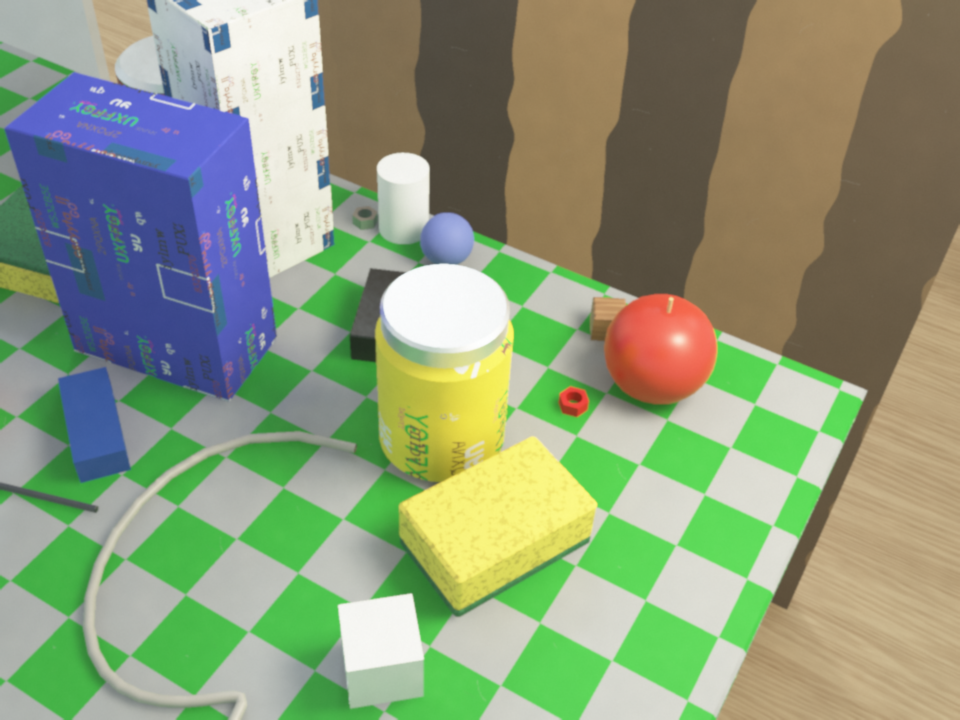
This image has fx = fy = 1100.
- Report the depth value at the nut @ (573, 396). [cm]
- 67.9 cm
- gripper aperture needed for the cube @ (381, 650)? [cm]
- 3.6 cm
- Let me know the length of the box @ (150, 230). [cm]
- 17.7 cm
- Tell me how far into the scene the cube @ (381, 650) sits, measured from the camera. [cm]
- 51.6 cm
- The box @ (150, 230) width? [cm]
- 12.6 cm
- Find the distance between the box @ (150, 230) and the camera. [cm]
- 58.7 cm
